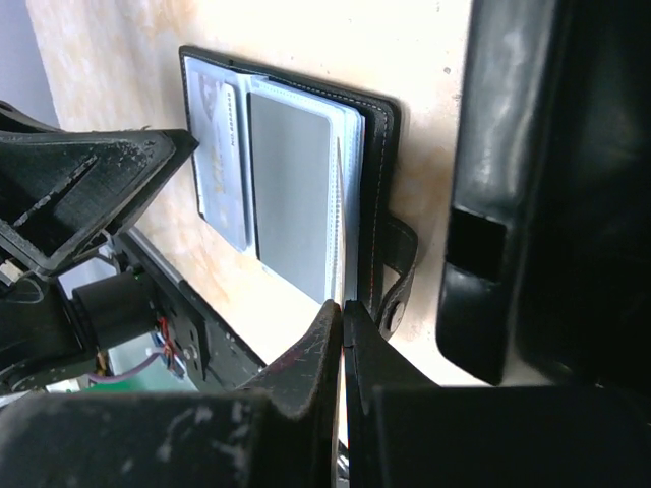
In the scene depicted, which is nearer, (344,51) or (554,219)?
(554,219)

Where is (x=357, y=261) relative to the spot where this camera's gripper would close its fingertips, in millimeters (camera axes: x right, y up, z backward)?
(6, 14, -26)

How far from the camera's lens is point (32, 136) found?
0.212 meters

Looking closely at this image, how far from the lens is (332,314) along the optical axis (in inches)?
4.98

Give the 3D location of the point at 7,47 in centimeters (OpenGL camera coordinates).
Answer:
(-35.6, 22.2, -52.0)

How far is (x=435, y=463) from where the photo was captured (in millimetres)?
30

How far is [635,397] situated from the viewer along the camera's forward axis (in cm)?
7.1

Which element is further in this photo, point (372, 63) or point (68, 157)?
point (68, 157)

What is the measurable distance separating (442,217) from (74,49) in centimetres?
40.8

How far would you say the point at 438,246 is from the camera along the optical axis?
152 mm

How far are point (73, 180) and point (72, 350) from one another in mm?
198

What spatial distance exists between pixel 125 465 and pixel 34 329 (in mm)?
376

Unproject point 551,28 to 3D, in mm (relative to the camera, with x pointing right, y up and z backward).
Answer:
(18, 17, -33)

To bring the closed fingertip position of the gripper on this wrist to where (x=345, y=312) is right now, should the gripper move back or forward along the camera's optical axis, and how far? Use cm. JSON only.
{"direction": "back", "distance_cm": 1.8}

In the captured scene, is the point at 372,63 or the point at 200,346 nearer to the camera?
the point at 372,63

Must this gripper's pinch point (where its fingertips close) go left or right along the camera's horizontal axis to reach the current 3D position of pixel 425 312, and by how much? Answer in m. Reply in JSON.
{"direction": "right", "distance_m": 0.031}

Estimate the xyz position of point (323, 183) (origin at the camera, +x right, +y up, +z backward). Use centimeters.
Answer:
(0.0, 2.4, -17.2)

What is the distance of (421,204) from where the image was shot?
5.99 inches

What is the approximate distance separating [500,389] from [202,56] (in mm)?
234

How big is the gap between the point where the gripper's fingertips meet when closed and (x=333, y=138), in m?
0.061

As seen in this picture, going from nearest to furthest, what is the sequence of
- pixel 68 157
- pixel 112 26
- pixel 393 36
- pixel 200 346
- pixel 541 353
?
pixel 541 353
pixel 393 36
pixel 68 157
pixel 112 26
pixel 200 346

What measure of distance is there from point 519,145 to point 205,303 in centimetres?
35.0

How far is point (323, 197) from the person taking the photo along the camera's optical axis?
0.175 metres

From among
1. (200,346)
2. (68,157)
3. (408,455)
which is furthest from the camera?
(200,346)

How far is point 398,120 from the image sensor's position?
5.79 inches

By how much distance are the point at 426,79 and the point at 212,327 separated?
28.2 centimetres

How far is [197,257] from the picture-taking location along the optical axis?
1.113ft
